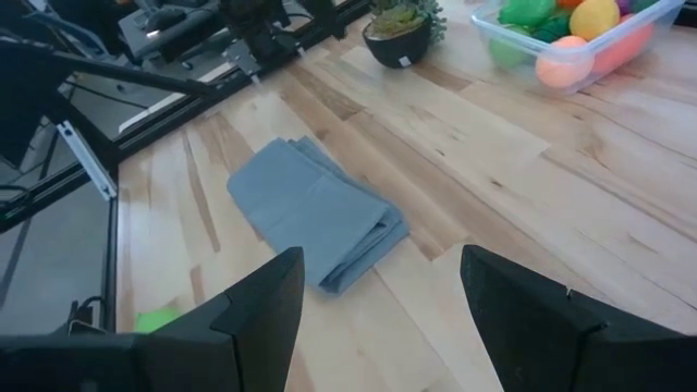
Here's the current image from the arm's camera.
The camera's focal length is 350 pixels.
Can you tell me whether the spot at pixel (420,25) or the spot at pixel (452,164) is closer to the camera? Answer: The spot at pixel (452,164)
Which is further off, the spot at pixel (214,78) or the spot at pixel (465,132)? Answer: The spot at pixel (214,78)
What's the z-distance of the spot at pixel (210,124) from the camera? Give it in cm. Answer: About 64.6 cm
